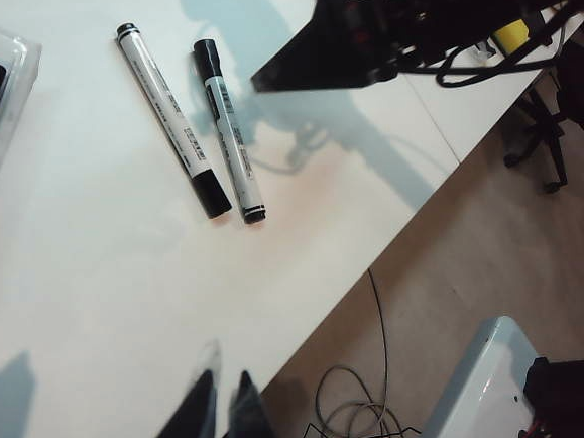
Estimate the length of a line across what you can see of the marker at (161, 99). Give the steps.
Real size ≈ 14.3 cm
Opposite edges: (123, 24), (221, 213)
Size in pixels = √((221 - 123)² + (213 - 24)²) = 213 px
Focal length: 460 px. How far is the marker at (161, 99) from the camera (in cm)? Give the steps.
Depth = focal length × real size / size in pixels = 460 × 14.3 / 213 = 30.9 cm
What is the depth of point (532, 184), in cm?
235.5
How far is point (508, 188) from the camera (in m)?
2.190
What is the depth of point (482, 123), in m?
0.611
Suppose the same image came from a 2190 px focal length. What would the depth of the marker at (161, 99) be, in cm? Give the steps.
Depth = focal length × real size / size in pixels = 2190 × 14.3 / 213 = 147.0 cm
